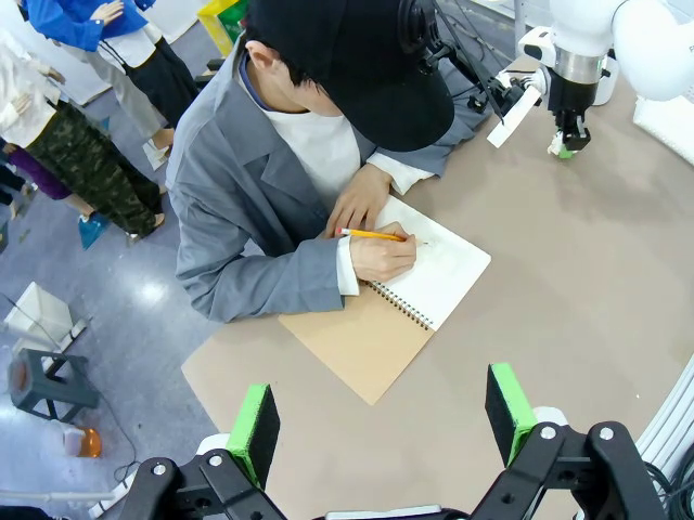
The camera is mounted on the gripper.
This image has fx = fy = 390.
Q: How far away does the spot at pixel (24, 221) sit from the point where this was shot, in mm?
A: Around 2559 mm.
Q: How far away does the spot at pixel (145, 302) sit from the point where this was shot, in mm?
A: Close to 1814 mm.
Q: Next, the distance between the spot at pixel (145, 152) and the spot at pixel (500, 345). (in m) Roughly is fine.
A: Just about 2.59 m.
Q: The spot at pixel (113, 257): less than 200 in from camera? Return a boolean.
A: True
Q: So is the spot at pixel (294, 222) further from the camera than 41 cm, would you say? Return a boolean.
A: True
